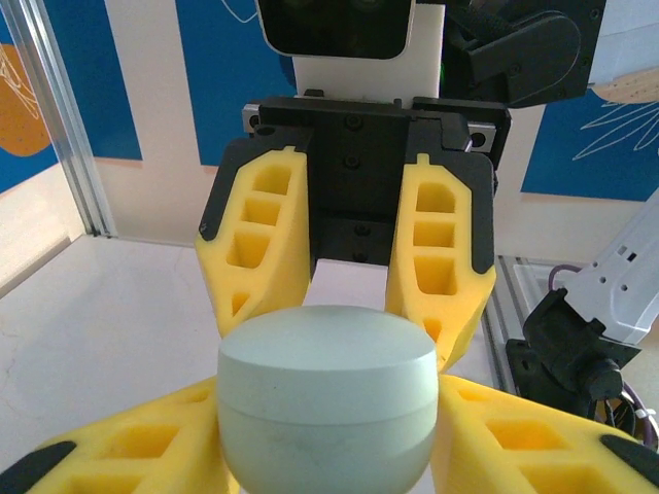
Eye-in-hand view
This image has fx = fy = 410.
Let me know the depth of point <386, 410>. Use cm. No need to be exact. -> 6 centimeters.
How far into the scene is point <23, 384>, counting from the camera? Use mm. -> Close to 473 millimeters.
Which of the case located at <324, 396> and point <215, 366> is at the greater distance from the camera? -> The more distant is point <215, 366>.
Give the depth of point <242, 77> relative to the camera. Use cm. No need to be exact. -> Estimated at 62 centimeters.
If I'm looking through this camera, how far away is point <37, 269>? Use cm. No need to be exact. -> That's 67 centimeters.
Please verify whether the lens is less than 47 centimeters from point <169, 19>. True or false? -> false
